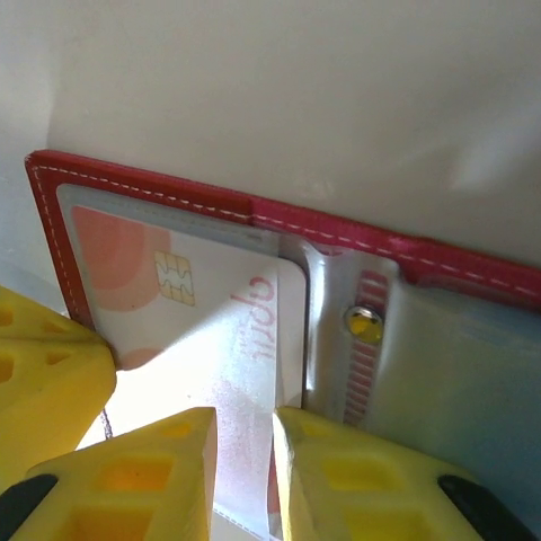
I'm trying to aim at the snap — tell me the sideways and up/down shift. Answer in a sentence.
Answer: In the wrist camera view, aligning the jaws with the snap takes a move of 1.8 cm right and 3.4 cm up.
